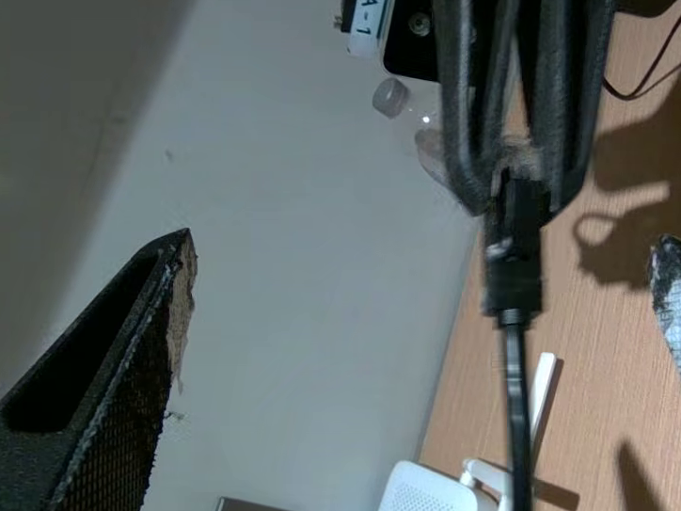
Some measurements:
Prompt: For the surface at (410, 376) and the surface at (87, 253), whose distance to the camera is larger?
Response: surface at (410, 376)

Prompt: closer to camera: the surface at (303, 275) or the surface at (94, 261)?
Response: surface at (94, 261)

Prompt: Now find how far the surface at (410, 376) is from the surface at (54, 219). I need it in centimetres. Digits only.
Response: 34.4

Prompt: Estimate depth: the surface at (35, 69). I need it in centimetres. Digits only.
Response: 46.7

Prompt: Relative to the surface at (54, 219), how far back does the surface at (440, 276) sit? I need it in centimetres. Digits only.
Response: 15.0

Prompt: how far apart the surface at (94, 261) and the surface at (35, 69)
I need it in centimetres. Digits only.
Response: 14.8

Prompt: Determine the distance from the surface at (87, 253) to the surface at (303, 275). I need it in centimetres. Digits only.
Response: 18.3

